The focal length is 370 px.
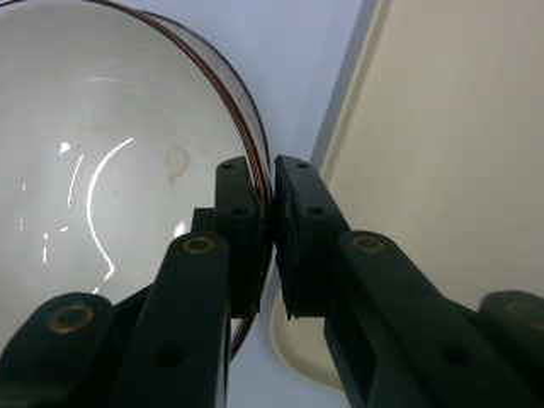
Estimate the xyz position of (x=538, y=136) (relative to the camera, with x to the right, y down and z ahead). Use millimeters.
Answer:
(142, -36, 210)

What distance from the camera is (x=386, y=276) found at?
0.069 metres

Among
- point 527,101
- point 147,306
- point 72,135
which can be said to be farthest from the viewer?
point 527,101

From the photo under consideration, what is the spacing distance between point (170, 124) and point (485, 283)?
19.1 centimetres

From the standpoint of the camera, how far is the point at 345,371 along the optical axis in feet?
0.253

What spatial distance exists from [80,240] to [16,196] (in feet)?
0.112

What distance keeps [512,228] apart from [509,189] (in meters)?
0.022

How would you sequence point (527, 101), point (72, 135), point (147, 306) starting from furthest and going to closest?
point (527, 101)
point (72, 135)
point (147, 306)

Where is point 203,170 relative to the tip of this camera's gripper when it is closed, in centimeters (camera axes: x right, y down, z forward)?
(-2.5, -1.0, 5.0)

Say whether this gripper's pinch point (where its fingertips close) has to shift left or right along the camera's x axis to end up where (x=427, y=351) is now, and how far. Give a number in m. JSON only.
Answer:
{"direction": "right", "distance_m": 0.027}

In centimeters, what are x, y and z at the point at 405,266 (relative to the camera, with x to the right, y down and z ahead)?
(2.5, 1.2, 7.2)

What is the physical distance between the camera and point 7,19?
0.118m

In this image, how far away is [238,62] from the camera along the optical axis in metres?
0.219

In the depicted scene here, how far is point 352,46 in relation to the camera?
21.3 centimetres

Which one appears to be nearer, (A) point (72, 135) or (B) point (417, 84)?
(A) point (72, 135)

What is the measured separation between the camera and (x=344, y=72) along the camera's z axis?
215 millimetres

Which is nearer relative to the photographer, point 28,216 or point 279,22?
point 28,216

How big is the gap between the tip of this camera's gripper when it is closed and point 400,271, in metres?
0.050

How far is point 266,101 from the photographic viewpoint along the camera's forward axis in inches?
8.60

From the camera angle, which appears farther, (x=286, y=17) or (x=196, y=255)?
(x=286, y=17)

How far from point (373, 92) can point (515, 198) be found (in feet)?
0.317

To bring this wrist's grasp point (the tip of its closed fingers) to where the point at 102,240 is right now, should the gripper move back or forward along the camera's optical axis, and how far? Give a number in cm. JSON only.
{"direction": "forward", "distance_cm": 5.9}

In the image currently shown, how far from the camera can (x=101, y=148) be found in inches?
6.25

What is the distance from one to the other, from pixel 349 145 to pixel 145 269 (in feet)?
0.429

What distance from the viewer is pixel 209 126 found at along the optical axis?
145 mm

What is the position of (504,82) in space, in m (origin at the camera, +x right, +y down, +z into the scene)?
(0.124, -0.065, 0.209)

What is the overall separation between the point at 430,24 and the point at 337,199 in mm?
107
